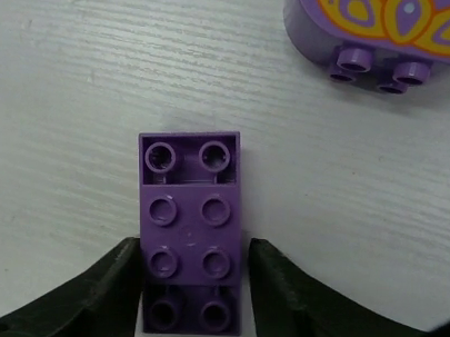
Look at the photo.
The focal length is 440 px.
Edge to edge, how wide is the purple lego at (189, 171)?
The purple lego at (189, 171) measures 3.0 centimetres across.
What's the distance to the purple lego at (189, 171) from the camera position?
From the viewpoint of this photo, the purple lego at (189, 171) is 13.8 centimetres away.
What is the longest measurement of the purple lego at (189, 171)?
In the real world, the longest dimension of the purple lego at (189, 171) is about 6.2 centimetres.
